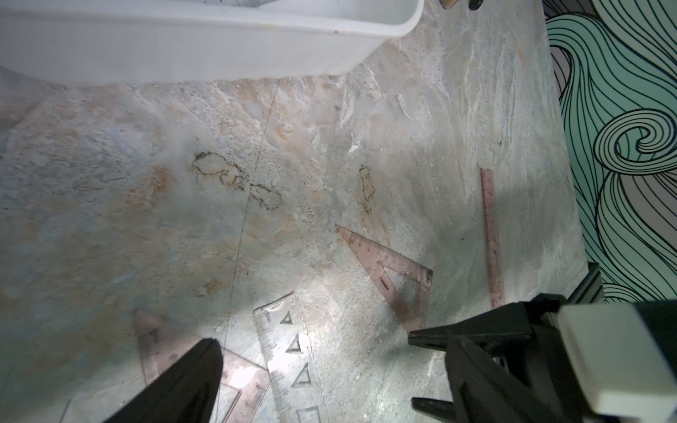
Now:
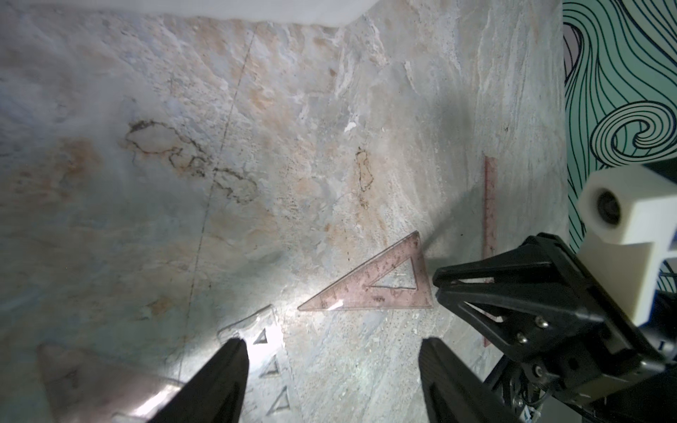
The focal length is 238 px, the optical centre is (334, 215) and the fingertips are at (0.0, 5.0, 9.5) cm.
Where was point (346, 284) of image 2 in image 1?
[355, 278]
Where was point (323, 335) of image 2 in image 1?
[337, 322]
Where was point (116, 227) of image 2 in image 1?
[184, 227]
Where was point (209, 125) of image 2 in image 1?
[246, 153]
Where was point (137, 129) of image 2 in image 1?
[199, 158]
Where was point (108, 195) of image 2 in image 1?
[180, 204]
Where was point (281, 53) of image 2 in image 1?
[297, 97]
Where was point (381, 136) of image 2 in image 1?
[380, 154]
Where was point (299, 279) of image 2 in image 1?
[316, 272]
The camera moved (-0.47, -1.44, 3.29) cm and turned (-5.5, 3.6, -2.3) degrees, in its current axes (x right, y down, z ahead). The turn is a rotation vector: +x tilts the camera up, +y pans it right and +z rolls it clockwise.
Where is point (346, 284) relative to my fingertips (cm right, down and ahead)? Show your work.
In image 1: (355, 278)
Lens distortion: small
Corrected for the turn = (355, 278) rotated by (5.5, -3.6, 2.3) degrees = (338, 254)
Shift in y = 254 - 284 = -30 px
Pixels from centre = 254 - 215 = 39 px
Depth = (focal length × move down - pixels from centre × move ahead) / shift = (238 × (-1.44) - 39 × 3.29) / (-30) = (-342.72 - 128.31) / (-30) = -471.03 / (-30) = 15.7 cm
Right of the camera ≈ 0.8 cm
Down from the camera ≈ 4.3 cm
From the fingertips = (right, down, depth) - fingertips = (0.8, 4.3, 15.7) - (0.0, 5.0, 9.5) = (0.8, -0.7, 6.2) cm
Between the fingers? no
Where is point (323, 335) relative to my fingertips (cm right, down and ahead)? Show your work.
In image 1: (337, 322)
Lens distortion: small
Corrected for the turn = (337, 322) rotated by (5.5, -3.6, 2.3) degrees = (318, 295)
Shift in y = 295 - 335 = -40 px
Pixels from centre = 295 - 215 = 80 px
Depth = (focal length × move down - pixels from centre × move ahead) / shift = (238 × (-1.44) - 80 × 3.29) / (-40) = (-342.72 - 263.2) / (-40) = -605.92 / (-40) = 15.1 cm
Right of the camera ≈ -0.7 cm
Down from the camera ≈ 7.2 cm
From the fingertips = (right, down, depth) - fingertips = (-0.7, 7.2, 15.1) - (0.0, 5.0, 9.5) = (-0.7, 2.2, 5.6) cm
Between the fingers? no
